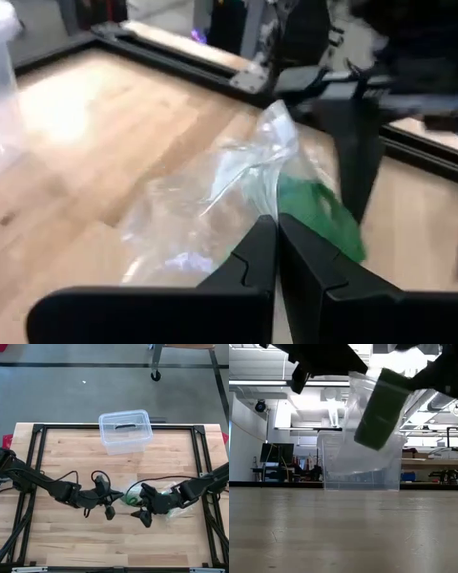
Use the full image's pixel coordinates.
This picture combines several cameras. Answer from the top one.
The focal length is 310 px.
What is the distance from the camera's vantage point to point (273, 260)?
7.0cm

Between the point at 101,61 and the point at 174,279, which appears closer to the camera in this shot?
the point at 174,279

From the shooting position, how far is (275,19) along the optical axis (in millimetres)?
461

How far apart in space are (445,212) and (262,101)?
0.330m

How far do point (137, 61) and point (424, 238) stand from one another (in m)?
0.556

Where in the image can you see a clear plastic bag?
(213,195)

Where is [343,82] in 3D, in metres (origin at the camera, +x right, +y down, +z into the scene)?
(0.069, -0.053, 0.182)

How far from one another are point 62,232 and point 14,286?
0.060 metres

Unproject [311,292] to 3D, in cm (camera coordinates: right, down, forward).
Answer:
(1.8, 2.6, 6.5)

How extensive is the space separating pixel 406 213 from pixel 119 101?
449 millimetres

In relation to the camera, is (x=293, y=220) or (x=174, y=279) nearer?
(x=293, y=220)

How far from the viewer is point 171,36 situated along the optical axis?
0.703 m

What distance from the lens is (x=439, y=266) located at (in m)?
0.349

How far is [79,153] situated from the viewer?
1.278 ft

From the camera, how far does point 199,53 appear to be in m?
0.657

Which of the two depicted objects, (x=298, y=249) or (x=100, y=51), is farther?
(x=100, y=51)

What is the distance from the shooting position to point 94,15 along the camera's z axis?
231.3cm

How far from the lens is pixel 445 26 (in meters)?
0.141
